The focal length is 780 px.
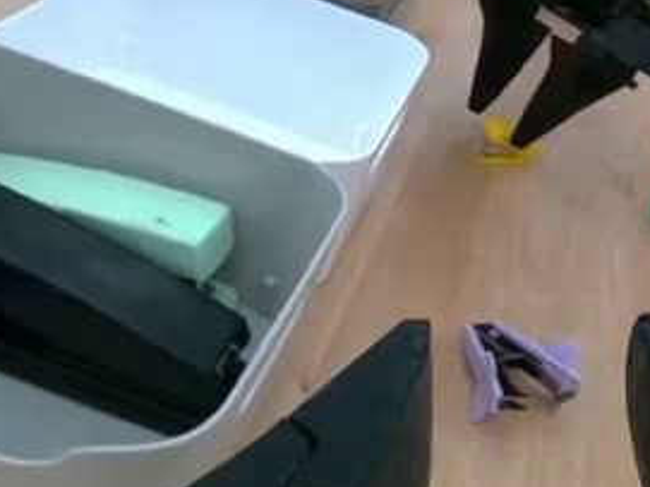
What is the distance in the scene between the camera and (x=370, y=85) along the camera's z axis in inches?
16.18

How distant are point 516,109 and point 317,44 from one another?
7.02 inches

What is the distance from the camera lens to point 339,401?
8.0cm

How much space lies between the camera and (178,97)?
448 millimetres

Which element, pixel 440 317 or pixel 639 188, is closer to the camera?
pixel 440 317

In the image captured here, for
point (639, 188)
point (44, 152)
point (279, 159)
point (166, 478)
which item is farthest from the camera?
point (639, 188)

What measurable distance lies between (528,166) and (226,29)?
0.20m

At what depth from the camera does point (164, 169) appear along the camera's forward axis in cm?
31.4

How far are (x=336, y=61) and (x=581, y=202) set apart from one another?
6.70 inches

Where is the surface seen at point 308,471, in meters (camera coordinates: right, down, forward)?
(-0.001, 0.019, 0.067)

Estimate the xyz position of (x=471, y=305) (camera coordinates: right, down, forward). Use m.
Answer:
(0.070, 0.030, 0.367)

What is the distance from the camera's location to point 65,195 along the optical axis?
11.76 inches

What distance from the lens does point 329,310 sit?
34.9 centimetres

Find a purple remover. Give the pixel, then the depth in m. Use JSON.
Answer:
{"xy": [516, 365], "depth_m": 0.327}

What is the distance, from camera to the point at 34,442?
0.910 ft

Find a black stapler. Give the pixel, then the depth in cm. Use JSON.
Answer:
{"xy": [15, 289], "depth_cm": 26.9}

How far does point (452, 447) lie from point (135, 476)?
0.464 feet

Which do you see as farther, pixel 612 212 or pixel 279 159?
pixel 612 212

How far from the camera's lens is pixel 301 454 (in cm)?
7.0
